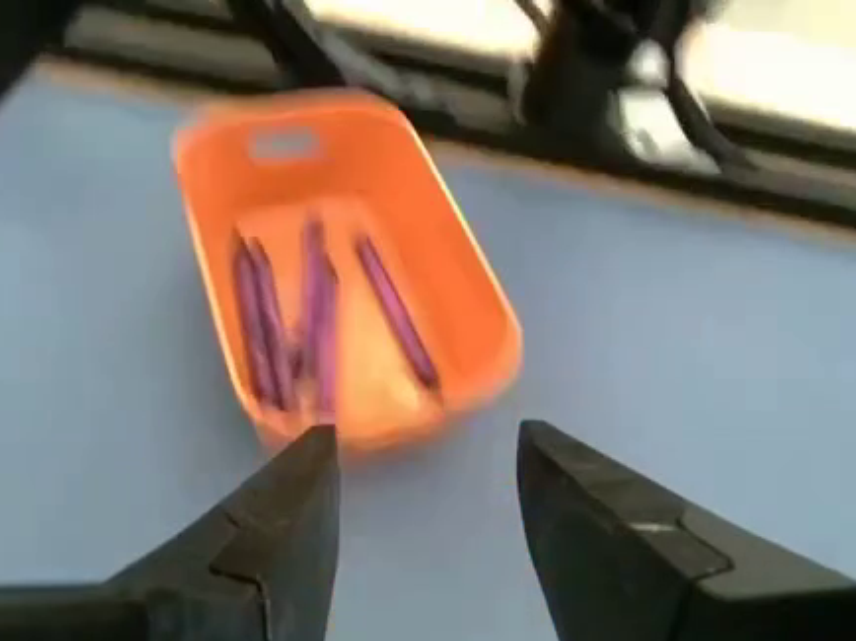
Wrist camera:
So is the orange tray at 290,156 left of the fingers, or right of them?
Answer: left
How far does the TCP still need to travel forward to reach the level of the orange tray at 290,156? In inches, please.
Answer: 8.8
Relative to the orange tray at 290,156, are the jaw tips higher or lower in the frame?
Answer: lower
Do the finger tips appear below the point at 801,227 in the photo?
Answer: yes
